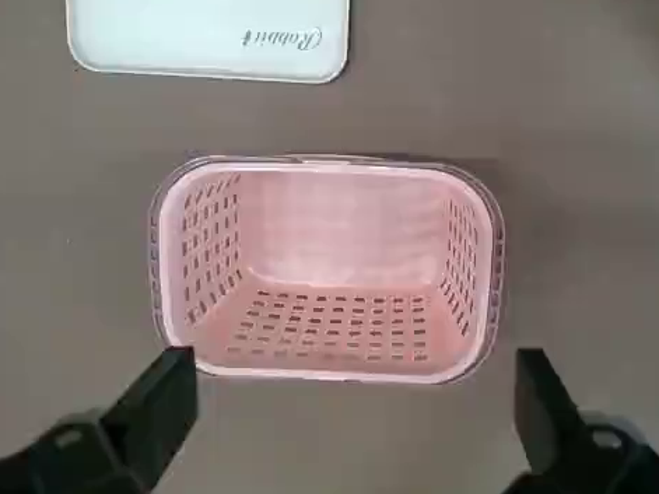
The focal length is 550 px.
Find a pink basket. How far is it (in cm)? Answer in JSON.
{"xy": [316, 269], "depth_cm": 63.7}
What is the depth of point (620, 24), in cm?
59.0
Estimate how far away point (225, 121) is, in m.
0.61
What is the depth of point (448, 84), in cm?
60.4
